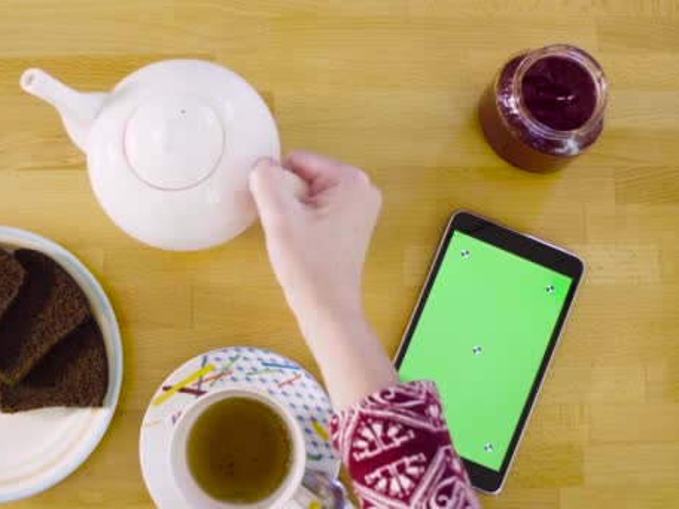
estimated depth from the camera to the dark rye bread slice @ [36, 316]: 29.2 inches.
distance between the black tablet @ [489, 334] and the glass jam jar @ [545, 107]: 7.8 inches.
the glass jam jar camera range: 28.9 inches.
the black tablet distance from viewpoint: 30.6 inches.
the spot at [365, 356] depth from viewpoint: 25.3 inches.
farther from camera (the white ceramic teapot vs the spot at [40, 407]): The spot at [40, 407].
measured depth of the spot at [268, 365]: 29.5 inches.
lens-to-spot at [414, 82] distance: 31.4 inches.
